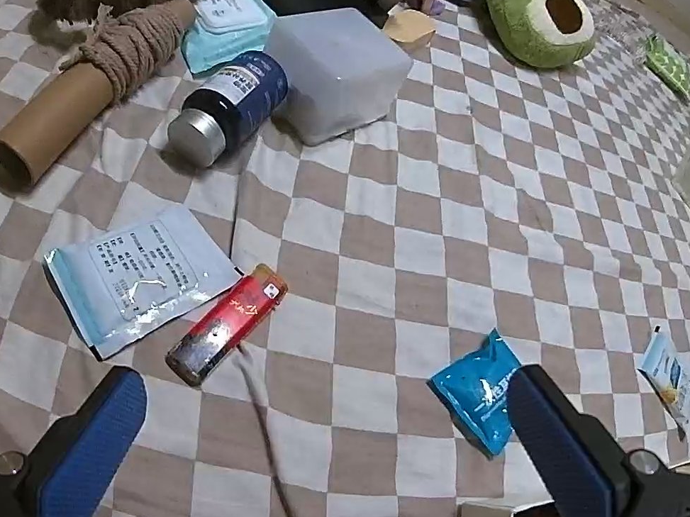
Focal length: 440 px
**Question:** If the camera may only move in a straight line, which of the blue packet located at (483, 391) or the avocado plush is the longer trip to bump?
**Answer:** the avocado plush

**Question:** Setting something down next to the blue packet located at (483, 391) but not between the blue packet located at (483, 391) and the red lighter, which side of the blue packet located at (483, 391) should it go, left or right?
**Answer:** right

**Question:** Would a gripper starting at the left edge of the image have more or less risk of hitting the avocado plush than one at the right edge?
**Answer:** less

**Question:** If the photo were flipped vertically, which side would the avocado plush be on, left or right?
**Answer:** right

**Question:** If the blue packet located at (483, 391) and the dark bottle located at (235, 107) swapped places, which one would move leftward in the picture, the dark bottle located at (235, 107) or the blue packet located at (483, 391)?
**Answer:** the blue packet

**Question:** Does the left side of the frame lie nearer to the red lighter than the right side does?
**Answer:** yes

